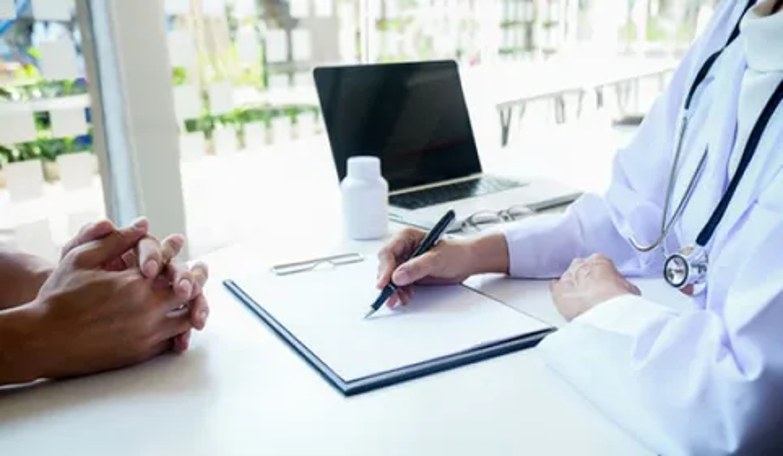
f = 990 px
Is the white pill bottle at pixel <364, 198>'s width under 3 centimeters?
nope
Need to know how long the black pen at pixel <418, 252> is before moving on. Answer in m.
0.142 meters
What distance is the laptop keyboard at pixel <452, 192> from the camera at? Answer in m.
1.385 meters
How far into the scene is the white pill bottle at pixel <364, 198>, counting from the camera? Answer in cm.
118.2 centimeters
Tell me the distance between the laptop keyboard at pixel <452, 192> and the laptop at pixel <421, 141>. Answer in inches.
3.6 inches
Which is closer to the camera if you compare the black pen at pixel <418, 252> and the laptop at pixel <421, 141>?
the black pen
